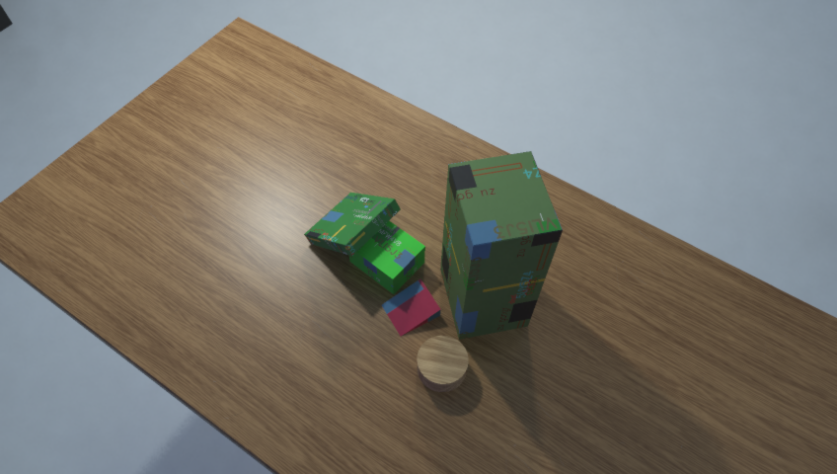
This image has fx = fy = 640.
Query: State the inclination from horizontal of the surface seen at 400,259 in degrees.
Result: about 0°
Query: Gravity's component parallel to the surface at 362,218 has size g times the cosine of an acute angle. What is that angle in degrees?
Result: about 55°
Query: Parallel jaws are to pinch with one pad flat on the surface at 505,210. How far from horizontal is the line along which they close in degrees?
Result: about 90°
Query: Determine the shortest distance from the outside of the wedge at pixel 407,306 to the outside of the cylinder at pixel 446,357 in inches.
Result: about 1 in
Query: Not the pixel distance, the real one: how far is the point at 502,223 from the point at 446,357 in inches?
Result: about 8 in
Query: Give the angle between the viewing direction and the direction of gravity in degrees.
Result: about 33°
